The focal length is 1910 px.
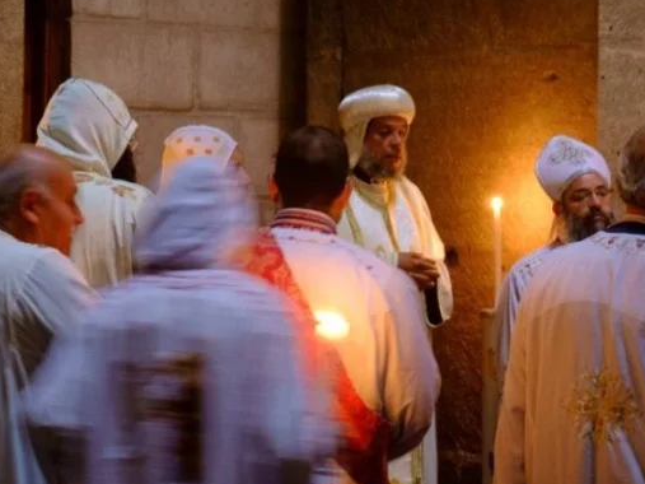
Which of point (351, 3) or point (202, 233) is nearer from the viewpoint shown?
point (202, 233)

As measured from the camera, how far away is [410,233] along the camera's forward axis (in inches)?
308

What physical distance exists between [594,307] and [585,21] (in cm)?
337

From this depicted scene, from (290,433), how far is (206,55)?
557cm

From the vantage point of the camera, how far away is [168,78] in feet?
30.3

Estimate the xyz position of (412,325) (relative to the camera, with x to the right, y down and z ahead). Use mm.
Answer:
(242, 224, 5130)

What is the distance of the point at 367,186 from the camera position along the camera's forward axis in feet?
25.7

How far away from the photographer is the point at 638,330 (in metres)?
5.09

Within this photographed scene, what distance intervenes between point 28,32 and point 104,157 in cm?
268

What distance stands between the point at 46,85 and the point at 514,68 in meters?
2.19

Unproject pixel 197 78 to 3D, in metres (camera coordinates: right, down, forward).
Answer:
(-0.61, -0.80, 9.31)

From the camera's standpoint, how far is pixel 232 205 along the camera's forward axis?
4.07 m

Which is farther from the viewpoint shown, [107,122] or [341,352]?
[107,122]

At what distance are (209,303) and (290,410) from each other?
279mm

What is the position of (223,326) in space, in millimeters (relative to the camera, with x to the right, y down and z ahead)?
(-205, 175, 3938)

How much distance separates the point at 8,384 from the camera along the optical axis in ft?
16.7

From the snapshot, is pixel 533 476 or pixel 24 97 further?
pixel 24 97

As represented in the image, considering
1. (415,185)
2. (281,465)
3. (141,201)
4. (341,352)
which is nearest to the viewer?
(281,465)

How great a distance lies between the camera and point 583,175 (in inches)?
298

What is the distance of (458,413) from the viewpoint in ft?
28.8

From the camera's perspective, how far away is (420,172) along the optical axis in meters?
8.90

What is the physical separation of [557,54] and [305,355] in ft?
15.1

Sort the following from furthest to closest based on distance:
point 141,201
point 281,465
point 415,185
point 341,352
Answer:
point 415,185
point 141,201
point 341,352
point 281,465
